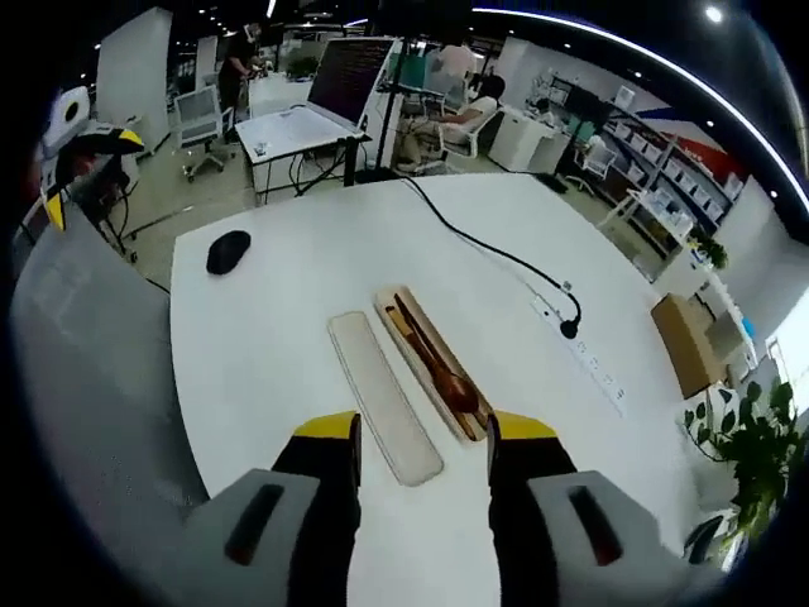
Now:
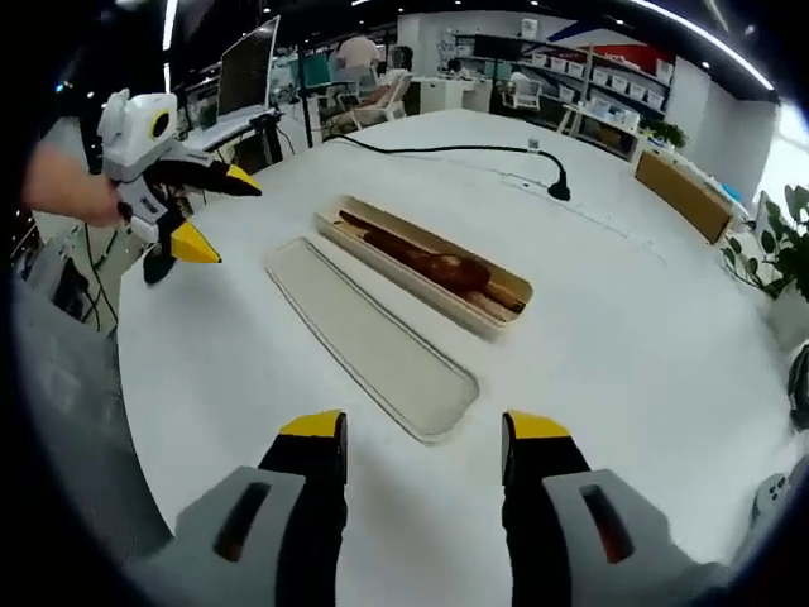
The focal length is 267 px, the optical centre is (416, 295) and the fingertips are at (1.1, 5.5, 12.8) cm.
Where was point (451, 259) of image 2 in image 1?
[459, 383]
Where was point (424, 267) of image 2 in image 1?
[439, 380]
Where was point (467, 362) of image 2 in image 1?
[442, 451]
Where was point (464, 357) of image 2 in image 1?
[442, 448]
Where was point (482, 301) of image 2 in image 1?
[468, 421]
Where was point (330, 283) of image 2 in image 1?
[373, 358]
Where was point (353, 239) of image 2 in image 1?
[399, 332]
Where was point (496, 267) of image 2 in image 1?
[484, 400]
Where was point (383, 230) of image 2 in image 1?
[422, 332]
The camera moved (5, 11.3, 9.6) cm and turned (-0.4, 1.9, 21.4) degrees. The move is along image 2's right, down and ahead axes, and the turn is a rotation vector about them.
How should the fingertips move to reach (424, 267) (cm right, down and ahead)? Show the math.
Same point in image 1: (439, 380)
Lens distortion: small
With the camera's turn undone = (439, 380) rotated by (0.4, -1.9, -21.4) degrees = (459, 365)
Disparity in y = 365 - 267 = 98 px
Pixels from centre = 365 - 295 = 70 px
Depth = (focal length · move down - pixels from centre · move ahead) / disparity = (267 · 11.3 - 70 · 9.6) / 98 = (3017.1 - 672) / 98 = 2345.1 / 98 = 23.9 cm
Right of the camera = (x - centre x) · depth / focal length = (424 - 416) · 23.9 / 267 = 0.7 cm
Down from the camera = (y - centre y) · depth / focal length = (267 - 295) · 23.9 / 267 = -2.5 cm
From the fingertips = (right, down, depth) - fingertips = (0.7, -2.5, 23.9) - (1.1, 5.5, 12.8) = (-0.4, -8.0, 11.1) cm
Would the fingertips close on that exact spot? no
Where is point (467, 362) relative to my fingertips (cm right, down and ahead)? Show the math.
Same point in image 1: (442, 451)
Lens distortion: too large to triangulate
Depth ≈ 18.8 cm
Right of the camera ≈ 3.7 cm
Down from the camera ≈ 4.9 cm
From the fingertips = (right, down, depth) - fingertips = (3.7, 4.9, 18.8) - (1.1, 5.5, 12.8) = (2.6, -0.6, 6.0) cm
Would the fingertips close on that exact spot? no
